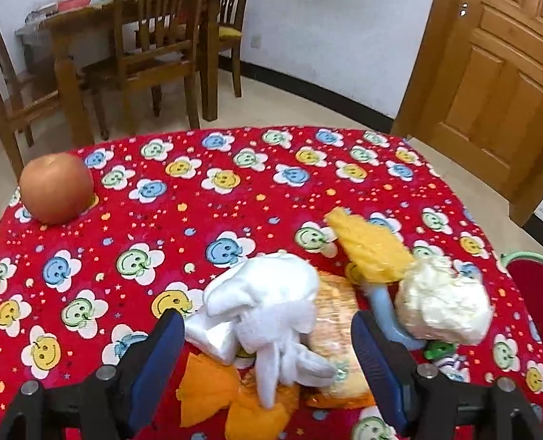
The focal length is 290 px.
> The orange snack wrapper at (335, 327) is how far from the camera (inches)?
The orange snack wrapper at (335, 327) sits about 6.5 in away.
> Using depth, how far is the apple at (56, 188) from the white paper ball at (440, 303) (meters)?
Approximately 0.303 m.
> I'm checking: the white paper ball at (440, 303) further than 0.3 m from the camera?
no
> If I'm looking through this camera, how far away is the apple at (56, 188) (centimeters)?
Roughly 20.5 cm from the viewpoint.
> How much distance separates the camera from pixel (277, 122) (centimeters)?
155.8 cm from the camera.
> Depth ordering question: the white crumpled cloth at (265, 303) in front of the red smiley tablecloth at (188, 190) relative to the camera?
yes
